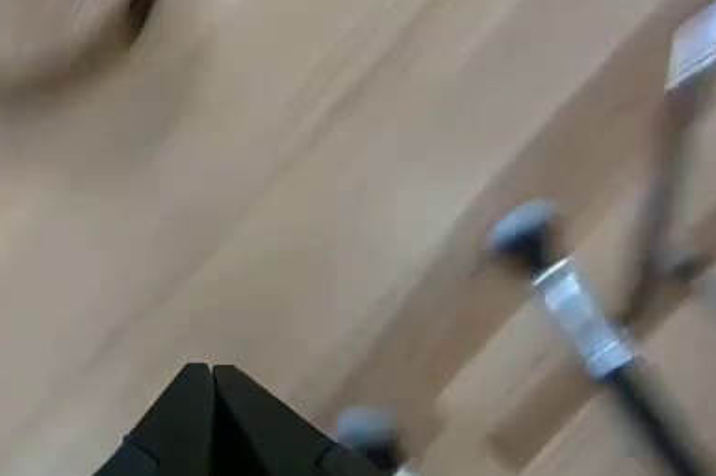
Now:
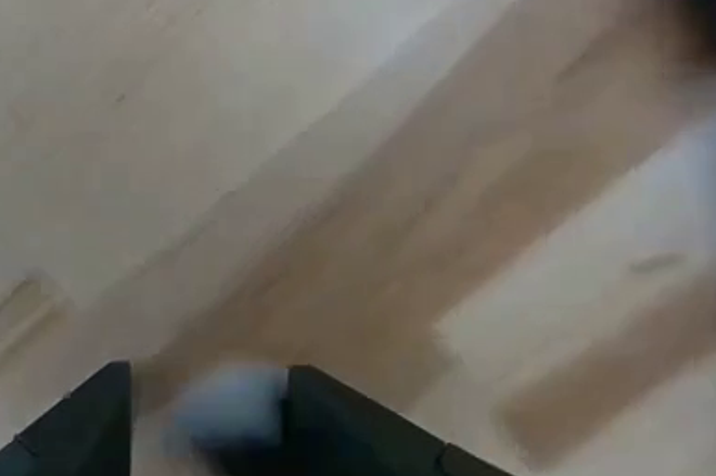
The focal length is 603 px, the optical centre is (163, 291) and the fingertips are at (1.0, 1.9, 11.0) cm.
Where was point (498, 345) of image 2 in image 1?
[473, 406]
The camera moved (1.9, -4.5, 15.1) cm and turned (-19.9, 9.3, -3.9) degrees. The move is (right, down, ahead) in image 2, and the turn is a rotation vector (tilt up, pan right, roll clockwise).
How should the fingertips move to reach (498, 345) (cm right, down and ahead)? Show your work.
Same point in image 1: (473, 406)
Lens distortion: small
Corrected for the turn = (473, 406) rotated by (19.9, -9.3, 3.9) degrees = (354, 210)
Shift in x = 354 - 498 = -144 px
Pixels from centre = 354 - 163 = 191 px
Depth = (focal length * move right - pixels from centre * move ahead) / shift = (603 * 1.9 - 191 * 15.1) / (-144) = (1145.7 - 2884.1) / (-144) = -1738.4 / (-144) = 12.1 cm
Right of the camera = (x - centre x) * depth / focal length = (498 - 163) * 12.1 / 603 = 6.7 cm
Down from the camera = (y - centre y) * depth / focal length = (345 - 291) * 12.1 / 603 = 1.1 cm
Offset = (right, down, depth) - fingertips = (6.7, 1.1, 12.1) - (1.0, 1.9, 11.0) = (5.7, -0.8, 1.1) cm
Between the fingers? no
